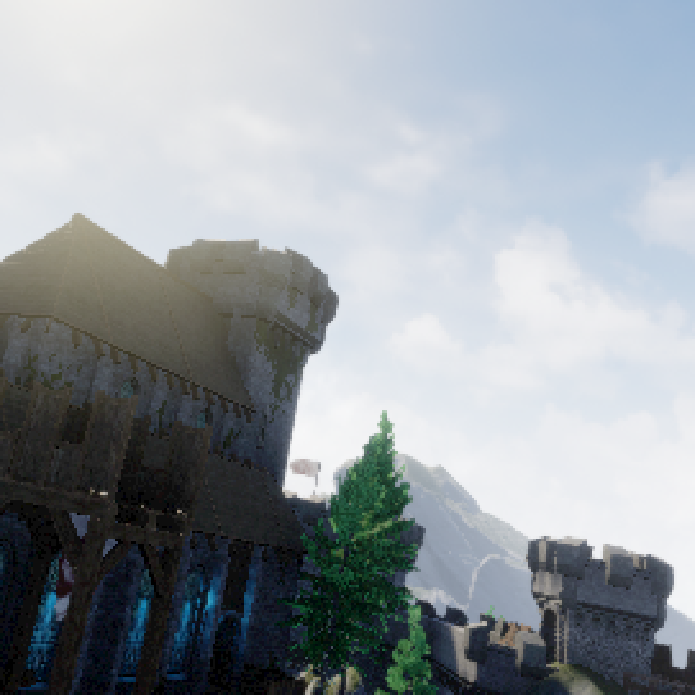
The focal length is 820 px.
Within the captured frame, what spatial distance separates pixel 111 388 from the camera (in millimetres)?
32117

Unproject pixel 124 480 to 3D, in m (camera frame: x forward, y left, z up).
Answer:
(20.77, 5.80, -3.32)

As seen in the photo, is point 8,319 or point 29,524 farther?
point 8,319

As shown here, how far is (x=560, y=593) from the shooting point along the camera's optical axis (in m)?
54.4

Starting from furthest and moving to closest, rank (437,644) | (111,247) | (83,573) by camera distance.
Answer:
(437,644) > (111,247) > (83,573)

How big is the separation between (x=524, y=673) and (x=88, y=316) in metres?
35.5

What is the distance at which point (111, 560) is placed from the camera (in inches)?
688

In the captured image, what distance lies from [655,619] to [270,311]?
30.3 m

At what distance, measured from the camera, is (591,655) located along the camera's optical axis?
53976mm

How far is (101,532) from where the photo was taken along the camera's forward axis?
55.6ft

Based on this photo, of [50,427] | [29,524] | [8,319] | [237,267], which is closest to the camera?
[50,427]

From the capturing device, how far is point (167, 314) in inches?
1478

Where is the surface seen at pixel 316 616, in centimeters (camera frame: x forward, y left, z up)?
(3704, 173, -1124)

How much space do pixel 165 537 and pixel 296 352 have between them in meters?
27.6

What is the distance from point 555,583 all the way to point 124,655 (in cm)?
3331

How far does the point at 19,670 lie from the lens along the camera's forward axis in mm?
20321

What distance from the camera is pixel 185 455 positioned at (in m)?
20.3

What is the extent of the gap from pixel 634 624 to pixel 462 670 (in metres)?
10.8

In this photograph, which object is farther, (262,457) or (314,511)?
(314,511)

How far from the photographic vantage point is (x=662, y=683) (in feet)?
170

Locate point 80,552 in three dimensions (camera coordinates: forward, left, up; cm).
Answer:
(1700, 563, -419)

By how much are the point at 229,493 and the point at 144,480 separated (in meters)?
16.1

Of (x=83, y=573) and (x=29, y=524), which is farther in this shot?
(x=29, y=524)
